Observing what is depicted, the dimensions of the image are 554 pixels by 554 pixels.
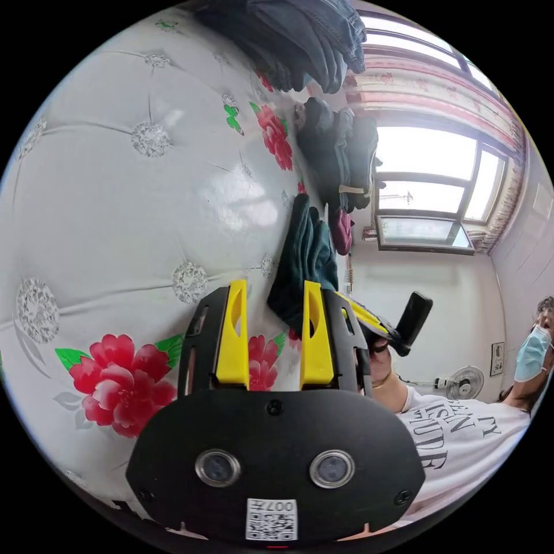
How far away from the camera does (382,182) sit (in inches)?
60.89

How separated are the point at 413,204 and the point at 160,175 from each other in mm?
2578

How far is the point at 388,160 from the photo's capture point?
129.9cm

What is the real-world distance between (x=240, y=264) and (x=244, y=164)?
0.413ft

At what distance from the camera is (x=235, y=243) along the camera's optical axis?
16.5cm

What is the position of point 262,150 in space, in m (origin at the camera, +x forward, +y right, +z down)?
(0.201, -0.025, -0.202)

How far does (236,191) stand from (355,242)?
2351 millimetres

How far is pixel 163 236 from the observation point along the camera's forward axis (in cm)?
9.6

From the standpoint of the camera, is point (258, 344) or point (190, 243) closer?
point (190, 243)

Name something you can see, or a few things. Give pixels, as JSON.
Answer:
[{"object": "flowered bed cover", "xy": [115, 202]}]

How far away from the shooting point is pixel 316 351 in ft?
0.24

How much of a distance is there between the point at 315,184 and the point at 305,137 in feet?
0.56

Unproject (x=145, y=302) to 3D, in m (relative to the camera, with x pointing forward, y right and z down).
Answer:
(0.085, -0.088, 0.013)

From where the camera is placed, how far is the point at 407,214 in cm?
168.2

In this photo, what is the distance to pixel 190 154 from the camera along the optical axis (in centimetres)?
10.2

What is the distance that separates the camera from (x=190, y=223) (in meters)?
0.11

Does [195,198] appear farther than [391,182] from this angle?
No

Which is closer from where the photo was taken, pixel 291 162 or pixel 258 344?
pixel 258 344
